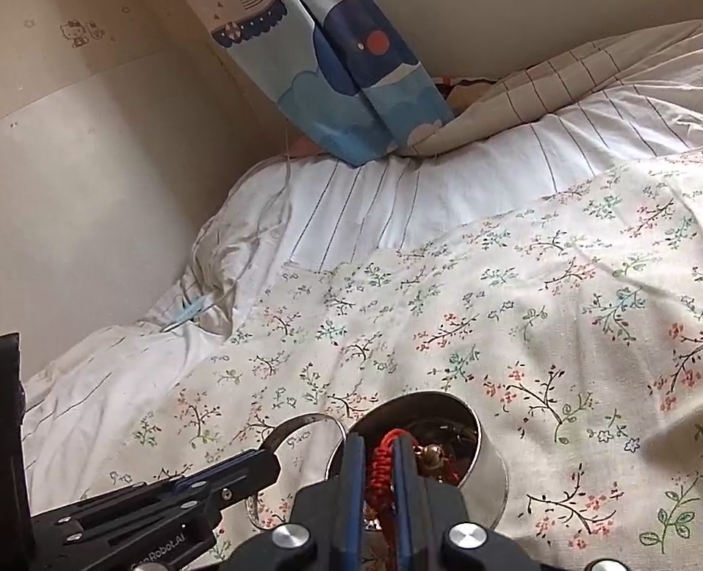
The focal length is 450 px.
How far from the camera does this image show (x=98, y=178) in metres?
0.88

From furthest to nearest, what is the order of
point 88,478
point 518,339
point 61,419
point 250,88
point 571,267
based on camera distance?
point 250,88, point 61,419, point 88,478, point 571,267, point 518,339

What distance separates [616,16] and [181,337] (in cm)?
107.0

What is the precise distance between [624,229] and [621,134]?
25.4cm

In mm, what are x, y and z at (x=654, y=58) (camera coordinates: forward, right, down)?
(583, 510, -417)

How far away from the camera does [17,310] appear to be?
67.6cm

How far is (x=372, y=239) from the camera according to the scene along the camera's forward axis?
707 millimetres

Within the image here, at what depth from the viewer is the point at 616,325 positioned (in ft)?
0.84

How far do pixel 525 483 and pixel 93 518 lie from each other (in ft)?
0.74

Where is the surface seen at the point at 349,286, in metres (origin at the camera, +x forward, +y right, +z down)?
(0.587, -0.003, 0.002)

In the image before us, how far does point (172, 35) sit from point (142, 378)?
1.11m

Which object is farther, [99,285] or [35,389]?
[99,285]

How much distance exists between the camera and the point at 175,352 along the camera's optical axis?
2.003 feet

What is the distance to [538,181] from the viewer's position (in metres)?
0.57

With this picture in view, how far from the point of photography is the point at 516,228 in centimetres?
48.5

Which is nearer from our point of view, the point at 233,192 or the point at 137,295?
the point at 137,295

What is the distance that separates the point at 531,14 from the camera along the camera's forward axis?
822 millimetres
